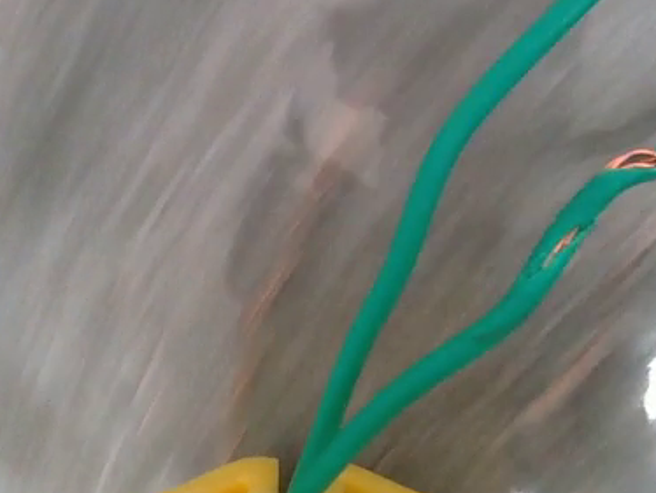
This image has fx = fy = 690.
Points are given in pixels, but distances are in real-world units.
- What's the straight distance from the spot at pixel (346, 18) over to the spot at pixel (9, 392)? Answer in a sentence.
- The segment joining the spot at pixel (346, 18) and the spot at pixel (9, 392) has a length of 7.2 cm.
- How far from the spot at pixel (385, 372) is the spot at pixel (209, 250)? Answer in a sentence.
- The direct distance between the spot at pixel (209, 250) and the spot at pixel (385, 372) works out to 2.8 cm.
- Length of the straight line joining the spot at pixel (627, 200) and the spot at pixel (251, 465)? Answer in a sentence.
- Between the spot at pixel (627, 200) and the spot at pixel (251, 465), the distance is 5.6 cm.
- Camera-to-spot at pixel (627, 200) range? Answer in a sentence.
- In camera coordinates, the spot at pixel (627, 200) has a depth of 8.0 cm.
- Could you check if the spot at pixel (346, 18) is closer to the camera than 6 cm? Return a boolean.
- False
